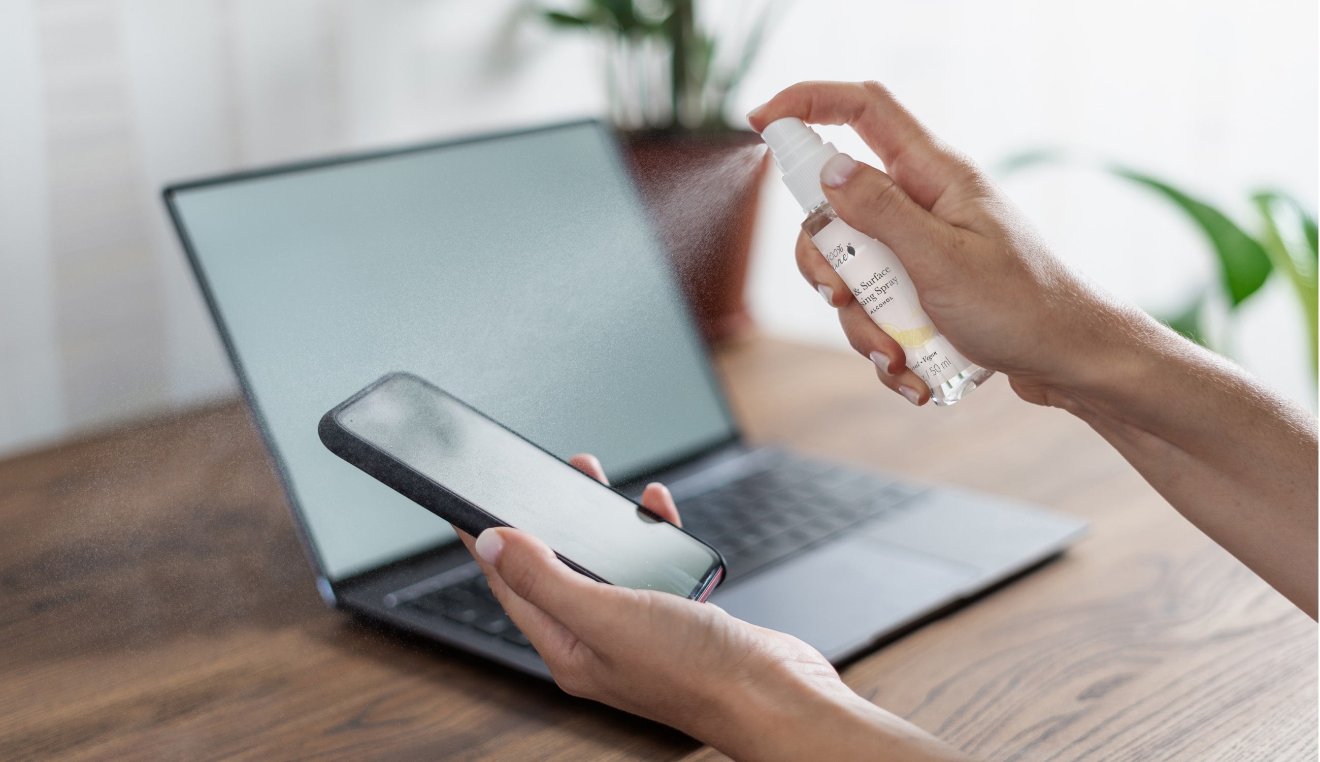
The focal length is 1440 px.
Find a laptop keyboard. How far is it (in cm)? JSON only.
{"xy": [729, 527], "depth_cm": 64.4}
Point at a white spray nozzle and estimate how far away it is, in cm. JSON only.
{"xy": [799, 159], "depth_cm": 50.0}
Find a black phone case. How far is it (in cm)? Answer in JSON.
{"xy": [440, 494], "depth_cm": 47.8}
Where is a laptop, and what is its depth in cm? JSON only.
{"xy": [553, 371], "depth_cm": 55.3}
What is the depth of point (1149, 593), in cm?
60.3
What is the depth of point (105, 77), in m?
0.87
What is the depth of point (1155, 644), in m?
0.56
